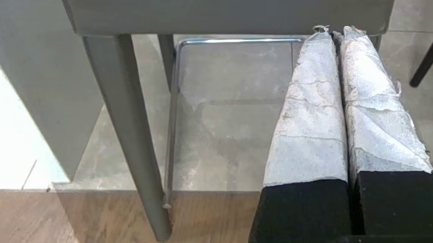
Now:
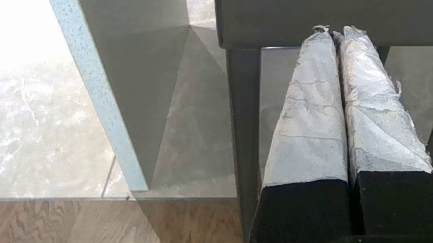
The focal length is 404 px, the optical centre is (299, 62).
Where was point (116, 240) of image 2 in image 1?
[29, 232]
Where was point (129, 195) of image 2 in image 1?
[50, 187]
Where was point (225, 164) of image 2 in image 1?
hidden
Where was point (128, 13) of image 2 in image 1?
[35, 4]
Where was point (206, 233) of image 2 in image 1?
[123, 225]
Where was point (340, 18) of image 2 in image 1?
[190, 5]
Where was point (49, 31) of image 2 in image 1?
out of view
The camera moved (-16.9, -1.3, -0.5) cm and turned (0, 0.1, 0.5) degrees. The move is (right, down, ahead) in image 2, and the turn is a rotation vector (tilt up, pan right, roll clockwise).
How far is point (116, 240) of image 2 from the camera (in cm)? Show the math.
Same point in image 1: (29, 232)
Lens distortion: small
Corrected for the turn = (29, 232) rotated by (0, -0.1, -0.5) degrees = (29, 235)
Shift in x = 29 - 116 = -87 px
Pixels from centre = 29 - 299 = -270 px
Depth = (focal length * move right - pixels from centre * move ahead) / shift = (404 * (-16.9) - (-270) * (-0.5)) / (-87) = (-6827.6 - 135) / (-87) = -6962.6 / (-87) = 80.0 cm
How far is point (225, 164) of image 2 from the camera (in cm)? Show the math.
Same point in image 1: hidden, so can't triangulate
Depth: about 93.8 cm
